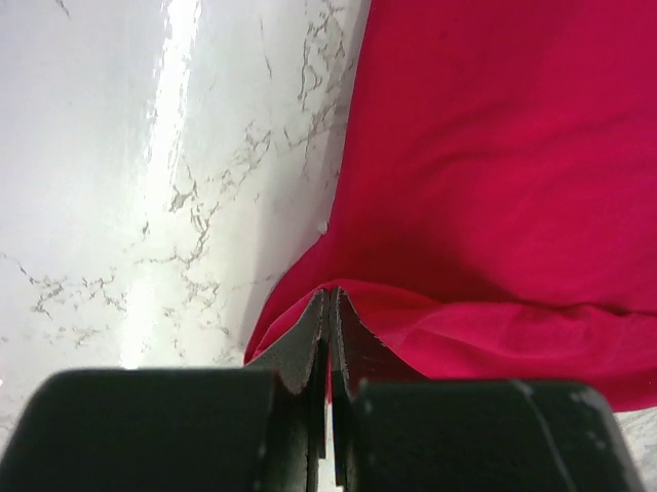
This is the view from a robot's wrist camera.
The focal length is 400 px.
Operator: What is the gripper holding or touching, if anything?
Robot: It seems to be at the red fabric's edge
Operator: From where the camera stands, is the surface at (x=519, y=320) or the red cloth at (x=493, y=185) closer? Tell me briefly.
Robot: The red cloth at (x=493, y=185) is closest.
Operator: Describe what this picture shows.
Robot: A black two-fingered gripper reaches over a red piece of fabric lying on a white marble-patterned surface with grey veins.
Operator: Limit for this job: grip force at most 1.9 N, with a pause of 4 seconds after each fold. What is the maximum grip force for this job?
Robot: 1.9 N
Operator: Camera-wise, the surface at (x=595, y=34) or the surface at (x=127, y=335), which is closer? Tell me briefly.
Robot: Going with the surface at (x=595, y=34).
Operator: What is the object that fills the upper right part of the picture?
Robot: It is a piece of red fabric, possibly a garment.
